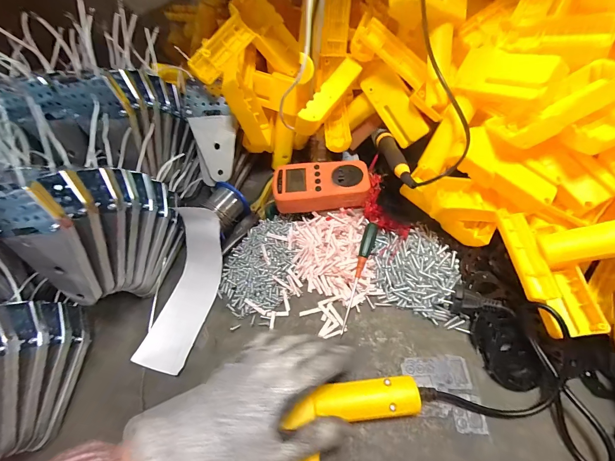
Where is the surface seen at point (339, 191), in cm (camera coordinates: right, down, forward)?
(4.2, -5.0, 39.1)

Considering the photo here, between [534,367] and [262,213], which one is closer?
[534,367]

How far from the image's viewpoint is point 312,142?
1.633ft

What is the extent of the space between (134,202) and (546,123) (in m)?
0.431

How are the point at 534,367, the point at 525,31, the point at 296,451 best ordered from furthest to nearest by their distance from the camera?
the point at 525,31 > the point at 534,367 > the point at 296,451

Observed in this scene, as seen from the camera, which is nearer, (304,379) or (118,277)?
(304,379)

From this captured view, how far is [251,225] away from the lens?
43.3 centimetres

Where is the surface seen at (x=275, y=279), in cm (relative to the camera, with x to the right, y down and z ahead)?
(-4.1, 6.3, 38.3)

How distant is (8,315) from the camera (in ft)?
0.929

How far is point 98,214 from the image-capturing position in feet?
0.953

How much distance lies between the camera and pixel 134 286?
0.356m

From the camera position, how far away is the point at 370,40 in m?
0.379

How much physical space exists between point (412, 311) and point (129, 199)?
1.129 ft

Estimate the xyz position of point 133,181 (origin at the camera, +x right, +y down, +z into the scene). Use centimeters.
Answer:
(-19.3, -5.4, 33.4)

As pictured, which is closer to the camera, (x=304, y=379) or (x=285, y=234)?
(x=304, y=379)

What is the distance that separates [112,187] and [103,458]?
22.6 cm

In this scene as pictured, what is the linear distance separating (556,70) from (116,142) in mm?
455

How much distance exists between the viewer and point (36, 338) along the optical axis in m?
0.293

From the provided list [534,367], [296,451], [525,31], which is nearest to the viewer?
[296,451]

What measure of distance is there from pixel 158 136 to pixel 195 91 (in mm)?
79

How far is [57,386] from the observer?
31.4 centimetres

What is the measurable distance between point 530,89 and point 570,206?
0.457ft

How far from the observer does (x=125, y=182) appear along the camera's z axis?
1.054 ft
